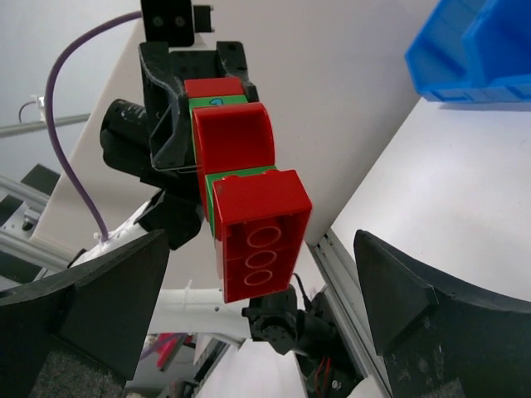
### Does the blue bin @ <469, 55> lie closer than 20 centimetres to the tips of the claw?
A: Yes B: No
B: No

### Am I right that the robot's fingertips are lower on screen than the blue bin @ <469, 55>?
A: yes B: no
A: yes

